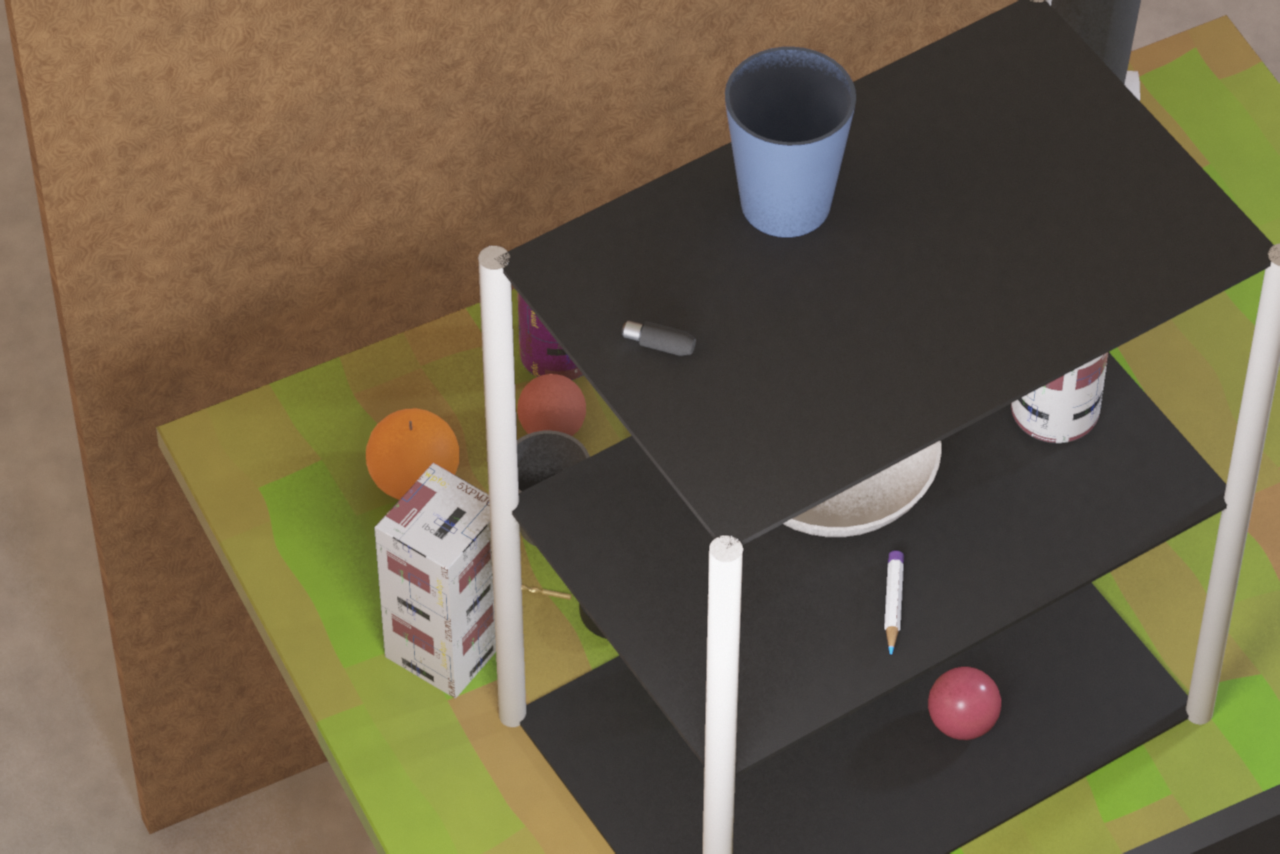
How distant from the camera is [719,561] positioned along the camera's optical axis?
9.543 ft

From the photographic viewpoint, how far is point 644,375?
300.0 centimetres

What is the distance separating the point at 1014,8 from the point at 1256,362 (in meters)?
0.309

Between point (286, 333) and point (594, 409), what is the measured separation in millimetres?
432

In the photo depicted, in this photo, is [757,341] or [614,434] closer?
[757,341]

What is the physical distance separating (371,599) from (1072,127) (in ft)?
2.544

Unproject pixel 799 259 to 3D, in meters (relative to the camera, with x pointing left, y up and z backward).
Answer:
(-0.110, 0.115, -3.060)

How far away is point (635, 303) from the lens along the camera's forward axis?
303.7 centimetres

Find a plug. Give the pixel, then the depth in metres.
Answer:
[660, 337], 3.000 metres

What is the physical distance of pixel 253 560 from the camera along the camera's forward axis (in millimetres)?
3611

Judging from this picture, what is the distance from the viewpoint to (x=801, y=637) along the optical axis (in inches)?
126.63

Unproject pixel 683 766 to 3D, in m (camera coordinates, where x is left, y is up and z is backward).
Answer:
(-0.034, -0.266, -3.487)

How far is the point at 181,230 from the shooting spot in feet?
12.614

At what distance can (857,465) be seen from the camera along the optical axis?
2.955 meters

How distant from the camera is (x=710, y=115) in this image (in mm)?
4073

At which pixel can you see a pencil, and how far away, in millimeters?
(894, 597), 3225 millimeters

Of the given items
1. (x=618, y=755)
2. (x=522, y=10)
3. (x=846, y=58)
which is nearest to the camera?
(x=618, y=755)

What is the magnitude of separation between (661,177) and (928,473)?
0.324 metres

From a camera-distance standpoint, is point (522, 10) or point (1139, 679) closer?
point (1139, 679)
